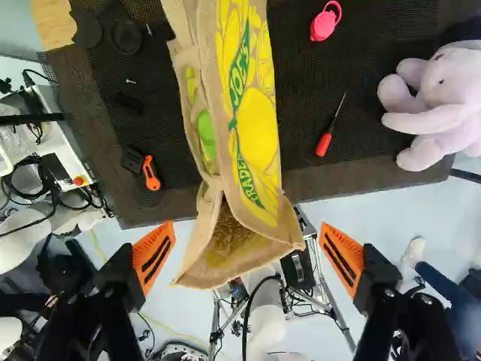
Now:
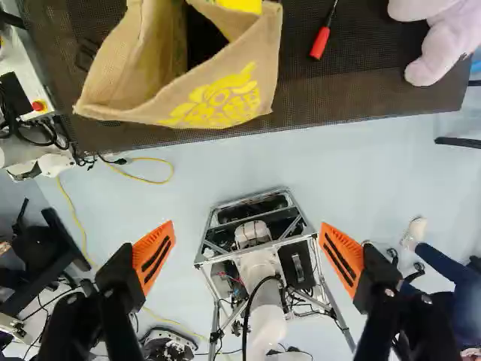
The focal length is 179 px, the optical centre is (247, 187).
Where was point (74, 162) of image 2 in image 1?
[105, 216]
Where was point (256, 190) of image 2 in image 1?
hidden
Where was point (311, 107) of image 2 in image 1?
[316, 187]
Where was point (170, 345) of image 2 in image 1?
[186, 358]
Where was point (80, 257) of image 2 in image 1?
hidden
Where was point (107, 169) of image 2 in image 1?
hidden
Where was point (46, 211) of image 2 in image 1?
[71, 242]
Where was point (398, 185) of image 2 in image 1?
[397, 209]
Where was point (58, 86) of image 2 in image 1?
[106, 179]
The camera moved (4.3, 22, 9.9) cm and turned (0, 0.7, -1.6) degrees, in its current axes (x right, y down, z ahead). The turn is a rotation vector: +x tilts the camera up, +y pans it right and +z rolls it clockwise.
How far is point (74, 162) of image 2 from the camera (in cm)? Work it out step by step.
Match in image 1: (105, 216)
Lens distortion: small
Corrected for the turn = (105, 216) rotated by (0, -0.7, 1.6) degrees = (101, 212)
Disparity in y = 212 - 162 = 50 px
Pixels from centre = 212 - 187 = 25 px
Depth = (focal length * move down - pixels from centre * move ahead) / disparity = (179 * 22 - 25 * 9.9) / 50 = (3938 - 247.5) / 50 = 3690.5 / 50 = 73.8 cm
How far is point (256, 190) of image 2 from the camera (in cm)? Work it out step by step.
Match in image 1: hidden, so can't triangulate
Depth by eye ≈ 125.8 cm
